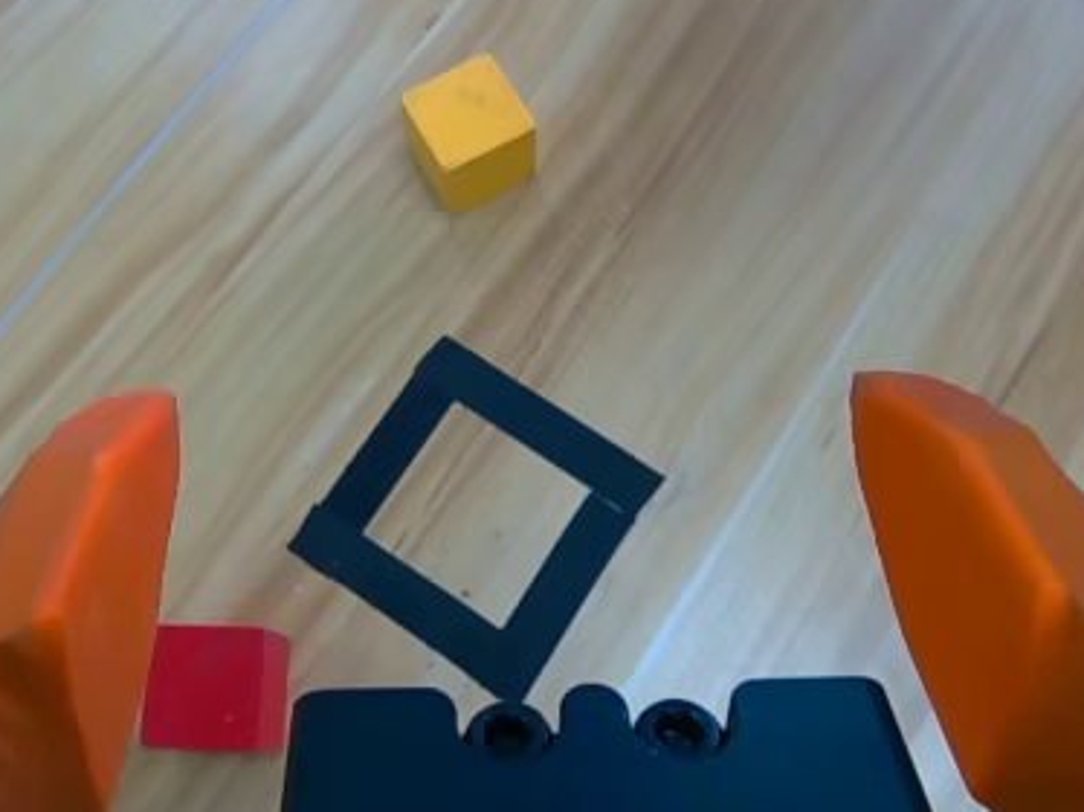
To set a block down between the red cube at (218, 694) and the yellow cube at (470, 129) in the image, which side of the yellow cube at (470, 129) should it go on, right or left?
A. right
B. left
B.
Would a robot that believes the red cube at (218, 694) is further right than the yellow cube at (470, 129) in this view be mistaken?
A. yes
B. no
A.
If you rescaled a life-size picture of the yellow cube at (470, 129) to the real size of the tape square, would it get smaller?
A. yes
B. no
B.
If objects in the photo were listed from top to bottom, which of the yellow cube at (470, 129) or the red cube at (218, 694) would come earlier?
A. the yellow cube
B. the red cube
A.
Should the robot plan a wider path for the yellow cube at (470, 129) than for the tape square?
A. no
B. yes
A.
